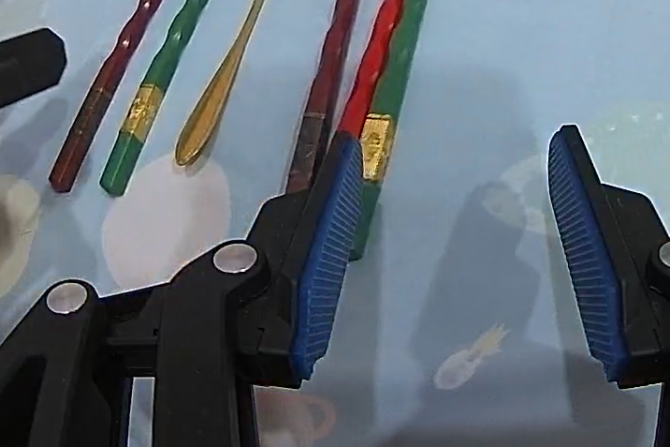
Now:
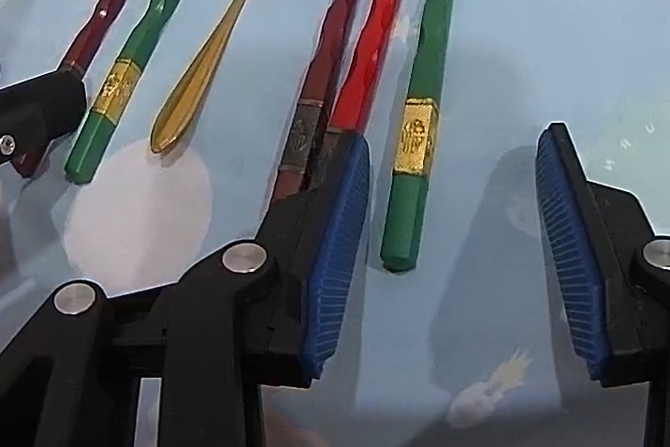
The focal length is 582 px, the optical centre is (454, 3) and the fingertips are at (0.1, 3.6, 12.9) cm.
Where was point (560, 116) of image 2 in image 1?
[566, 119]
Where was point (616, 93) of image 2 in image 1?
[583, 97]
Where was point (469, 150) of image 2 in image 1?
[452, 155]
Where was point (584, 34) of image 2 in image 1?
[553, 45]
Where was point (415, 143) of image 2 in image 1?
[371, 153]
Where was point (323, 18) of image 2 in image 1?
[322, 40]
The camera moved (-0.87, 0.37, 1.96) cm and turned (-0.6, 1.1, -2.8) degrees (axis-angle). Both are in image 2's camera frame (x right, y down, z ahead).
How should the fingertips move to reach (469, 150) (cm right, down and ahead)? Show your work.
Same point in image 1: (452, 155)
Lens distortion: small
Without the rotation = (452, 155) rotated by (0.6, -1.1, 2.8) degrees = (434, 148)
Disparity in x = 434 − 469 = -35 px
Pixels from centre = 434 − 454 = -20 px
Depth = (focal length × move right − pixels from centre × move ahead) / disparity = (582 × (-0.87) − (-20) × 1.96) / (-35) = (-506.34 − (-39.2)) / (-35) = -467.14 / (-35) = 13.3 cm
Right of the camera = (x − centre x) × depth / focal length = (469 − 454) × 13.3 / 582 = 0.3 cm
Down from the camera = (y − centre y) × depth / focal length = (150 − 3) × 13.3 / 582 = 3.4 cm
Offset = (right, down, depth) − fingertips = (0.3, 3.4, 13.3) − (0.1, 3.6, 12.9) = (0.2, -0.2, 0.4) cm
Between the fingers? yes
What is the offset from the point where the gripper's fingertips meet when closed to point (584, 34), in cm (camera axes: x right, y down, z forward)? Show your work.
Same point in image 1: (553, 45)
Lens distortion: small
Without the rotation = (553, 45) rotated by (0.6, -1.1, 2.8) degrees = (539, 43)
Disparity in x = 539 − 584 = -45 px
Pixels from centre = 539 − 454 = 85 px
Depth = (focal length × move right − pixels from centre × move ahead) / disparity = (582 × (-0.87) − 85 × 1.96) / (-45) = (-506.34 − 166.6) / (-45) = -672.94 / (-45) = 15.0 cm
Right of the camera = (x − centre x) × depth / focal length = (584 − 454) × 15.0 / 582 = 3.4 cm
Down from the camera = (y − centre y) × depth / focal length = (34 − 3) × 15.0 / 582 = 0.8 cm
Offset = (right, down, depth) − fingertips = (3.4, 0.8, 15.0) − (0.1, 3.6, 12.9) = (3.3, -2.8, 2.1) cm
Between the fingers? no
